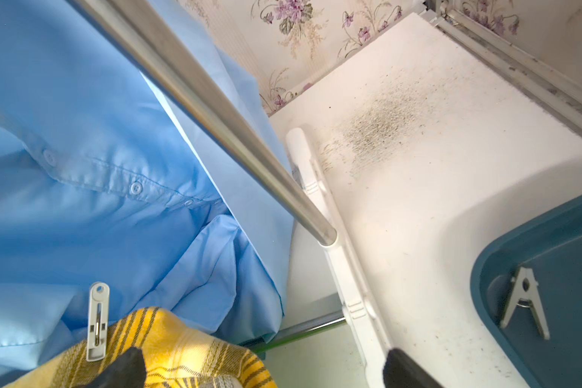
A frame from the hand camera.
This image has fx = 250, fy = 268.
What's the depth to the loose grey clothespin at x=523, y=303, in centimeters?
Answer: ~22.7 centimeters.
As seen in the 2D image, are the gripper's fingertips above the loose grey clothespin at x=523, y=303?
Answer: No.
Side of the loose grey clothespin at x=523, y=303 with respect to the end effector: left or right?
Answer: Right.
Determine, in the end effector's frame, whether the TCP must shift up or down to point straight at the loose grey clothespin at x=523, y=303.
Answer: Down.
